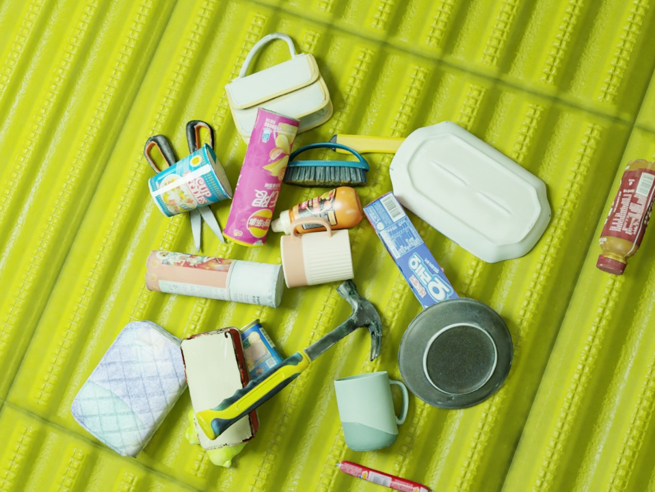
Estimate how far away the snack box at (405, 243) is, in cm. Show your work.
Edge pixels: (377, 198), (441, 301)
Physical size across the view ≈ 19.1 cm
Size in pixels = √((441 − 377)² + (301 − 198)²) = 121 px
Focal length ≈ 630 px
Distance from the camera = focal length × physical size ÷ size in pixels = 630 × 19.1 ÷ 121 = 99.4 cm
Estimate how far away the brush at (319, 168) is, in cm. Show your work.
Edge pixels: (286, 168), (369, 168)
Physical size across the view ≈ 13.5 cm
Size in pixels = 369 − 286 = 83 px
Distance from the camera = focal length × physical size ÷ size in pixels = 630 × 13.5 ÷ 83 = 102.5 cm
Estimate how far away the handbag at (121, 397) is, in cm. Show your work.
Edge pixels: (170, 333), (97, 439)
Physical size across the view ≈ 20.5 cm
Size in pixels = √((170 − 97)² + (439 − 333)²) = 129 px
Distance from the camera = focal length × physical size ÷ size in pixels = 630 × 20.5 ÷ 129 = 100.1 cm
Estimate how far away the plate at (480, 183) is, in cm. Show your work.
Edge pixels: (400, 145), (539, 238)
Physical size across the view ≈ 26.5 cm
Size in pixels = √((539 − 400)² + (238 − 145)²) = 167 px
Distance from the camera = focal length × physical size ÷ size in pixels = 630 × 26.5 ÷ 167 = 100.0 cm
